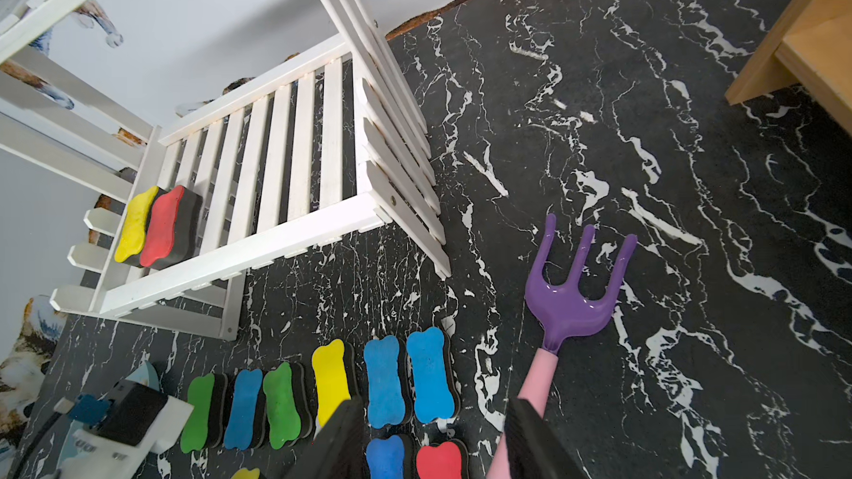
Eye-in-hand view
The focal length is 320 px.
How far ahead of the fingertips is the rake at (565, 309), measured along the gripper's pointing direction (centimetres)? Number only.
15.3

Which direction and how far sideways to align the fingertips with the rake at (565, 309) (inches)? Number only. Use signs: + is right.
4.2

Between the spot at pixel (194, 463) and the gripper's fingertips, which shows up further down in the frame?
the spot at pixel (194, 463)

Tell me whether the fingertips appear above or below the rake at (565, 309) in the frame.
below

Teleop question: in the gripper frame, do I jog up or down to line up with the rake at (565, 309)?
down

